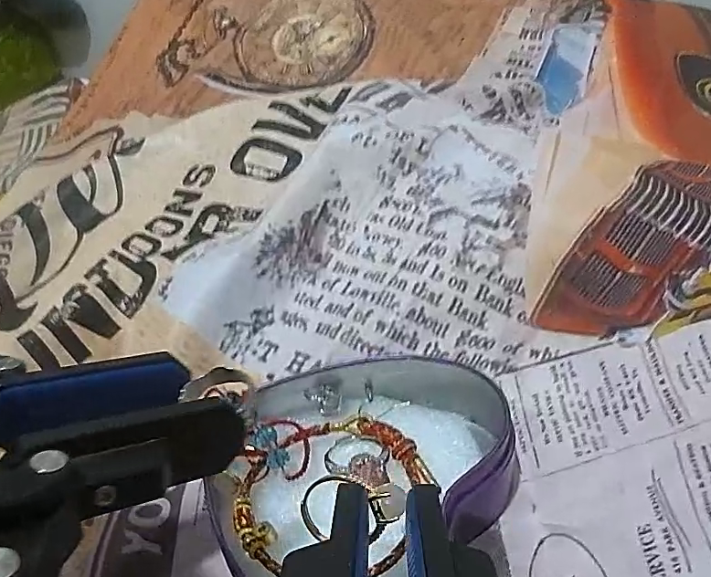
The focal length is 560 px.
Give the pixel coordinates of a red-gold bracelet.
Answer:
[384, 442]

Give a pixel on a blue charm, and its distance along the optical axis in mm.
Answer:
(274,454), 180 mm

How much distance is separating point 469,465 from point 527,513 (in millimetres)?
31

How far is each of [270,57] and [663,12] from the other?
43.9 cm

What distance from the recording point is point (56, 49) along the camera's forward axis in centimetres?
150.0

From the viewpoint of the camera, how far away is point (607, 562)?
0.147 m

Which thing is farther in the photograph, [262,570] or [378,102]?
[378,102]

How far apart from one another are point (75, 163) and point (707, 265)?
50.3cm

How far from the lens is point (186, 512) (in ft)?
0.610

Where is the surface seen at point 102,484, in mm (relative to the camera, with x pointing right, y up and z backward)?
(-48, -35, -93)

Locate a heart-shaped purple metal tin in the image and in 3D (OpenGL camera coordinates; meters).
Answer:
[490, 464], at (0.039, -0.050, -0.154)

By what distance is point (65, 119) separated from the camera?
0.551m

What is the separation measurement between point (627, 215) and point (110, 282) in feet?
0.813

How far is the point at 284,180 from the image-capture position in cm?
29.7

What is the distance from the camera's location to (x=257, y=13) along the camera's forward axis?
515 millimetres

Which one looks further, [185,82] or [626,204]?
[185,82]

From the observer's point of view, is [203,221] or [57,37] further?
[57,37]

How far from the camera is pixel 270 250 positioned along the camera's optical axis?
0.248 metres

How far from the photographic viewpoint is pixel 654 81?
0.461 metres

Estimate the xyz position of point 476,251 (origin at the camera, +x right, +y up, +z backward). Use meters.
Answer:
(0.053, 0.017, -0.246)
